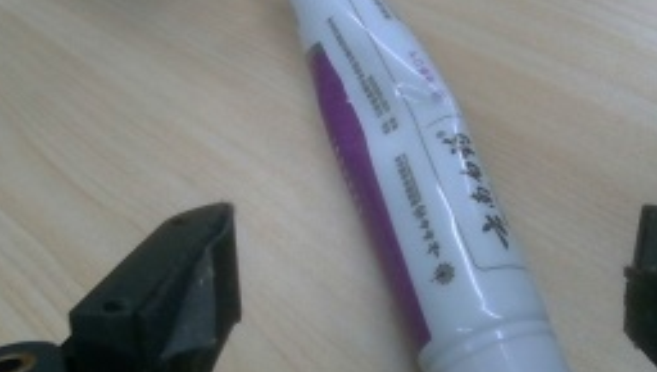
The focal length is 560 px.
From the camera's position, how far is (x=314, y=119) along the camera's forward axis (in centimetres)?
18.8

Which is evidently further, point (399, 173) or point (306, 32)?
point (306, 32)

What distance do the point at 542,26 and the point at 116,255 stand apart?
161mm

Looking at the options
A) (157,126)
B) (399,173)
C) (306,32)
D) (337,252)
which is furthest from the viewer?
(157,126)

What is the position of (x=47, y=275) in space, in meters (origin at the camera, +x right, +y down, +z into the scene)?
(-0.083, 0.027, 0.173)

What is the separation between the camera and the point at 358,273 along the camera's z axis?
0.502ft

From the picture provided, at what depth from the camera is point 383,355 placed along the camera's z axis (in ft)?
0.456

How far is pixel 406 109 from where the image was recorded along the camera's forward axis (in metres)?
0.147

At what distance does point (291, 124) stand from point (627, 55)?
115 mm

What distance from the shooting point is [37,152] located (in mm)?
204

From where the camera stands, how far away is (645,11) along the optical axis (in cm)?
18.9

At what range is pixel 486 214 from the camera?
0.123 metres

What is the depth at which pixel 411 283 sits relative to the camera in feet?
0.407

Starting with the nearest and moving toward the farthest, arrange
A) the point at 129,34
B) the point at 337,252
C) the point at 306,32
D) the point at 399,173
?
the point at 399,173 → the point at 337,252 → the point at 306,32 → the point at 129,34

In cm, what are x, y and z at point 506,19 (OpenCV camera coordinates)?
(6.5, -6.1, 19.9)

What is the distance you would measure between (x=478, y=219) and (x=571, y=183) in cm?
5.1

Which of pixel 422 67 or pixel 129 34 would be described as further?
pixel 129 34

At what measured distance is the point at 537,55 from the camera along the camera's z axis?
0.612 ft

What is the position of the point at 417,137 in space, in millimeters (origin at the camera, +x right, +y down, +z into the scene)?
(23, -12, 140)

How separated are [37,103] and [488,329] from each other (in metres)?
0.187

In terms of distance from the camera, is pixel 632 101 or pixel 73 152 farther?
pixel 73 152

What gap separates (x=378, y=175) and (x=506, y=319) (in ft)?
0.160
